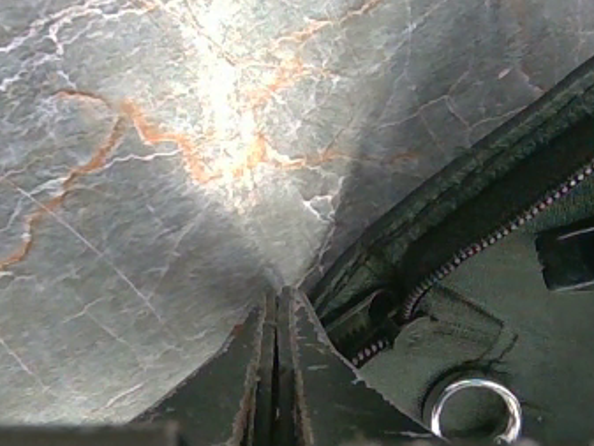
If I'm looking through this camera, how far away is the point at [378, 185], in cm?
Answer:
Somewhere near 15.1 centimeters.
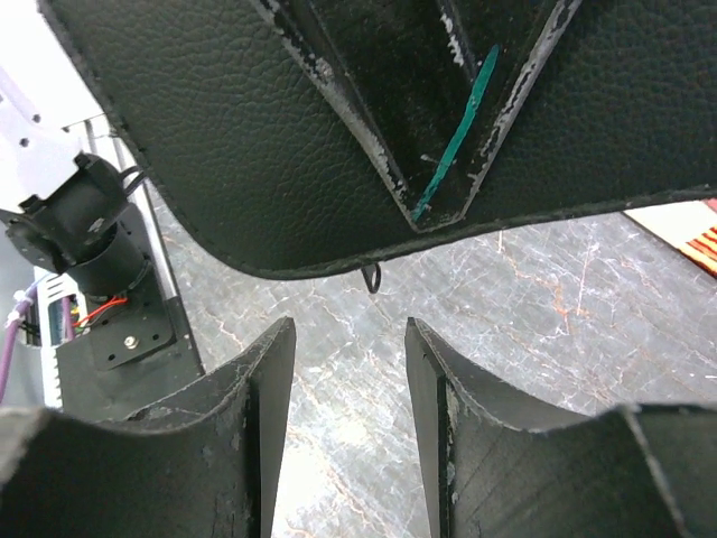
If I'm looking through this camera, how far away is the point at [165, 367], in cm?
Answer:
Somewhere near 37.9 centimeters.
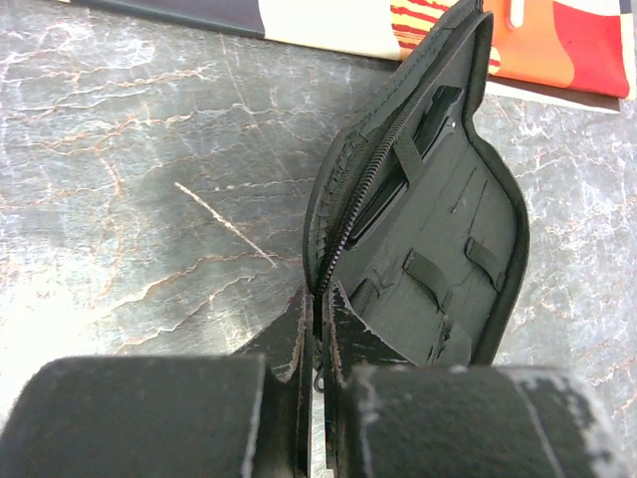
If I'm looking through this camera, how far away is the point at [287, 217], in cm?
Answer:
Somewhere near 22.6 centimeters.
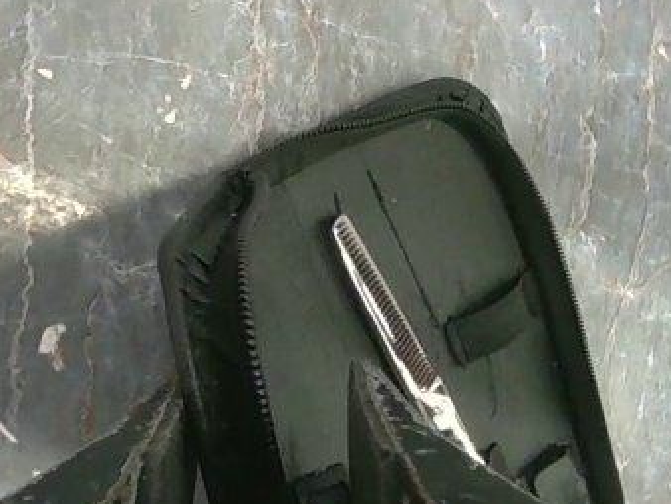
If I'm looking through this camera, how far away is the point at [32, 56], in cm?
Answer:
Somewhere near 17.9 centimeters.
